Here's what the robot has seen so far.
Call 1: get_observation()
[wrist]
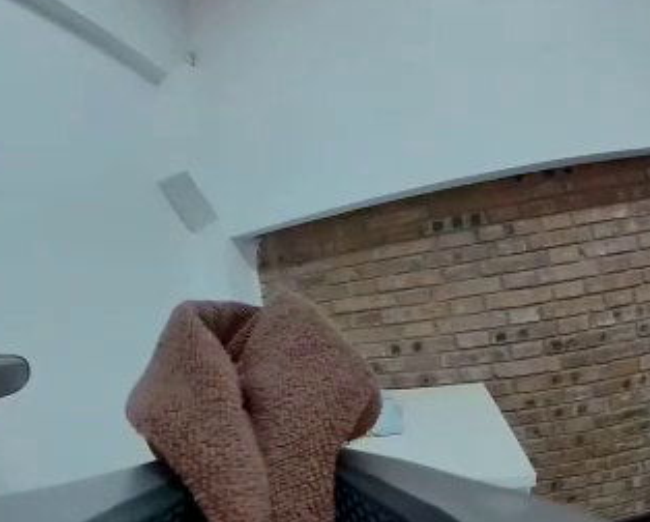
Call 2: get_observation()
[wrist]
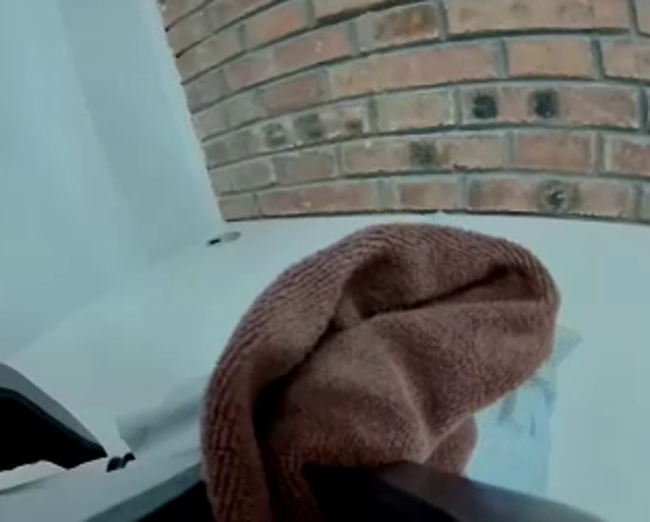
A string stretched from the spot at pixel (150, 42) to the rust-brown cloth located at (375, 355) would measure 71.9 centimeters.
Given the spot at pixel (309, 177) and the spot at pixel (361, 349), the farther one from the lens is the spot at pixel (309, 177).
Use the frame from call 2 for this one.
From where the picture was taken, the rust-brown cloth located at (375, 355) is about 9.7 centimeters away.
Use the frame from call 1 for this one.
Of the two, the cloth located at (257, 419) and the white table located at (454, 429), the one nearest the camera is the cloth.
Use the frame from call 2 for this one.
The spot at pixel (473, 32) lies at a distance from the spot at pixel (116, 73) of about 57.1 centimeters.
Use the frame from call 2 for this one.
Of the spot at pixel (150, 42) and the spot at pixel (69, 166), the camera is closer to the spot at pixel (69, 166).
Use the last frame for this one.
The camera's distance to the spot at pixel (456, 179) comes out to 45.2 centimeters.
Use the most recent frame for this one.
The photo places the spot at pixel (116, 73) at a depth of 46.0 centimeters.
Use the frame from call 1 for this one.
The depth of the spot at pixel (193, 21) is 149.5 centimeters.
